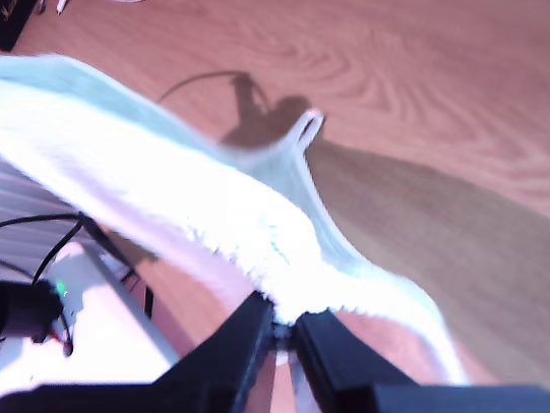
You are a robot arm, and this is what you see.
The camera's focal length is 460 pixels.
**Question:** Which of the small black speaker seen at (3, 0) or the spot at (432, 334) is the shorter distance from the camera?
(1) the small black speaker seen at (3, 0)
(2) the spot at (432, 334)
**Answer:** (2)

**Question:** Who is nearer to the camera, the spot at (251, 38) or the spot at (545, 168)?
(1) the spot at (251, 38)
(2) the spot at (545, 168)
**Answer:** (2)

**Question:** Is the spot at (8, 25) at less than 30 centimeters from the camera?
(1) Yes
(2) No
**Answer:** (2)

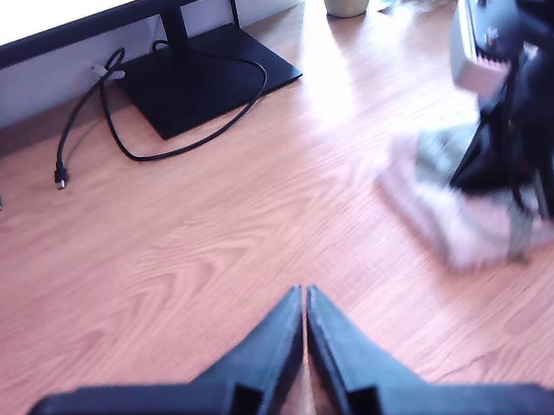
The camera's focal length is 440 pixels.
**Question:** Which of the spot at (371, 37) or the towel seen at (428, 213) is the shorter distance from the camera?
(1) the spot at (371, 37)
(2) the towel seen at (428, 213)
**Answer:** (2)

**Question:** Who is nearer to the camera, the spot at (315, 108) or the spot at (396, 6)?
(1) the spot at (396, 6)
(2) the spot at (315, 108)
**Answer:** (2)

**Question:** Is the spot at (396, 169) at less than 65 centimeters from the camera?
(1) No
(2) Yes
**Answer:** (2)

